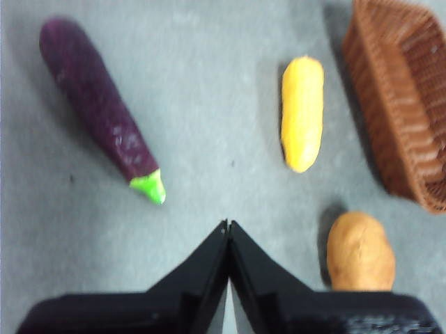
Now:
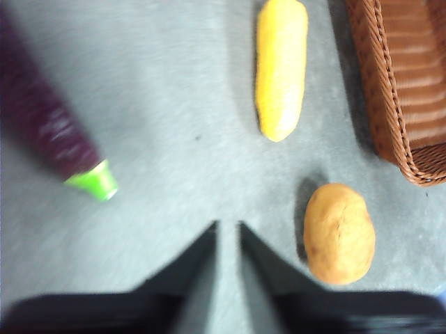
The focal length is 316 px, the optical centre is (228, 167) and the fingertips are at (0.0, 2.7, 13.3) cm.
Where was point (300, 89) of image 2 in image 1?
[318, 129]
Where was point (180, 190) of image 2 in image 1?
[217, 204]
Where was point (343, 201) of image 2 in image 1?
[362, 224]
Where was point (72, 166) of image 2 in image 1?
[137, 170]
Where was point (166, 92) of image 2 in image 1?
[208, 126]
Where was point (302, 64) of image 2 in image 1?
[319, 109]
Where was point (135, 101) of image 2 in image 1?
[184, 131]
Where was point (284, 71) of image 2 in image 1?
[305, 114]
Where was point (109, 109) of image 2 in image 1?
[164, 135]
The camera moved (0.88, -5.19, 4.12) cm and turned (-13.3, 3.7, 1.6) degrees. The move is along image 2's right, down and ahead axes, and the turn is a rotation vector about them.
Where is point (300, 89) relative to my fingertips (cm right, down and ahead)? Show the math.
Same point in image 1: (318, 129)
Lens distortion: small
With the camera's turn undone = (318, 129) rotated by (13.3, -3.7, -1.6) degrees = (299, 50)
Parallax in y = 50 − 89 = -39 px
Pixels from centre = 50 − 167 = -117 px
Depth = (focal length × move down − pixels from centre × move ahead) ÷ parallax = (316 × (-5.19) − (-117) × 4.12) ÷ (-39) = (-1640.04 − (-482.04)) ÷ (-39) = -1158 ÷ (-39) = 29.7 cm
Right of the camera = (x − centre x) × depth ÷ focal length = (300 − 228) × 29.7 ÷ 316 = 6.8 cm
Down from the camera = (y − centre y) × depth ÷ focal length = (89 − 167) × 29.7 ÷ 316 = -7.3 cm
Offset = (right, down, depth) − fingertips = (6.8, -7.3, 29.7) − (0.0, 2.7, 13.3) = (6.8, -10.0, 16.4) cm
Between the fingers? no
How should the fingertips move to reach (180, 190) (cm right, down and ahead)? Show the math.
Same point in image 1: (217, 204)
Lens distortion: small
With the camera's turn undone = (217, 204) rotated by (13.3, -3.7, -1.6) degrees = (196, 131)
Parallax in y = 131 − 190 = -59 px
Pixels from centre = 131 − 167 = -36 px
Depth = (focal length × move down − pixels from centre × move ahead) ÷ parallax = (316 × (-5.19) − (-36) × 4.12) ÷ (-59) = (-1640.04 − (-148.32)) ÷ (-59) = -1491.72 ÷ (-59) = 25.3 cm
Right of the camera = (x − centre x) × depth ÷ focal length = (180 − 228) × 25.3 ÷ 316 = -3.8 cm
Down from the camera = (y − centre y) × depth ÷ focal length = (190 − 167) × 25.3 ÷ 316 = 1.8 cm
Offset = (right, down, depth) − fingertips = (-3.8, 1.8, 25.3) − (0.0, 2.7, 13.3) = (-3.8, -0.9, 12.0) cm
Between the fingers? no
